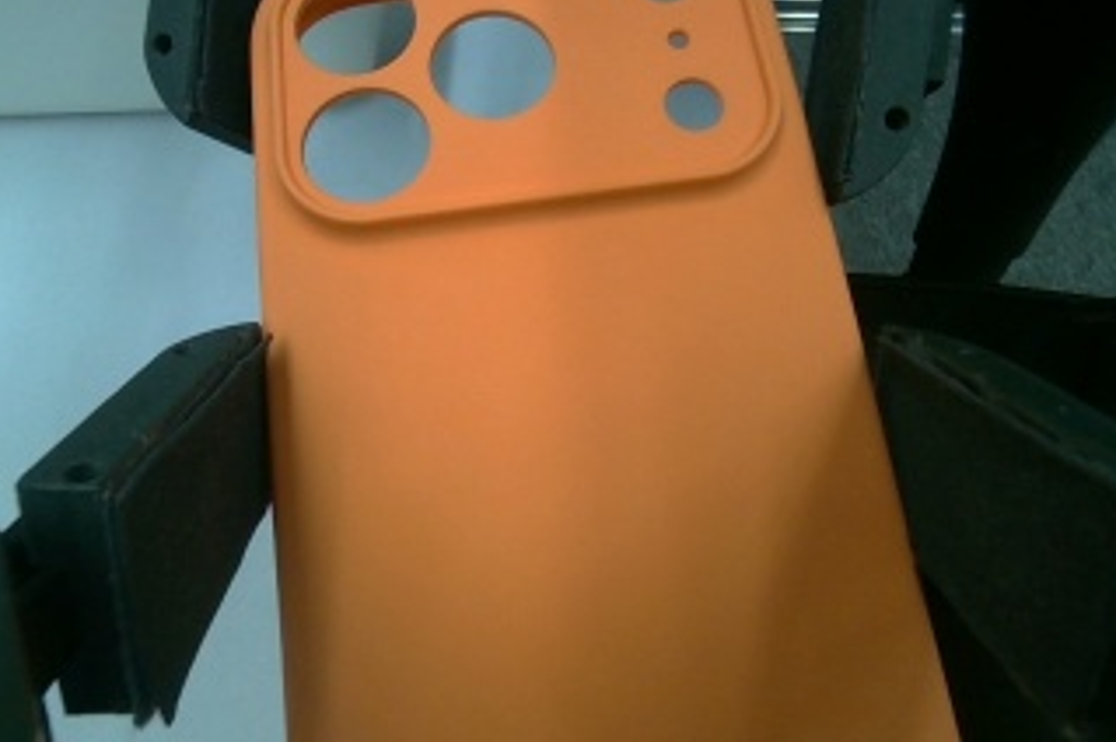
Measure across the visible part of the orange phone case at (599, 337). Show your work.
Actual size ≈ 6.8 cm
Opposite edges: (272, 358), (852, 321)
Size in the image = √((852 - 272)² + (358 - 321)²) = 581 px
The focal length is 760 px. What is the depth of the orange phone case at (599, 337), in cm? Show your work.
Distance from the camera = focal length · actual size / size in the image = 760 · 6.8 / 581 = 8.9 cm
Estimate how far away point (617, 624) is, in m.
0.079
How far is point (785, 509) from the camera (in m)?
0.082
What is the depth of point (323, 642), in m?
0.081
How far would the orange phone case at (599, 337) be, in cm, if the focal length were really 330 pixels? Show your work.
Distance from the camera = focal length · actual size / size in the image = 330 · 6.8 / 581 = 3.9 cm
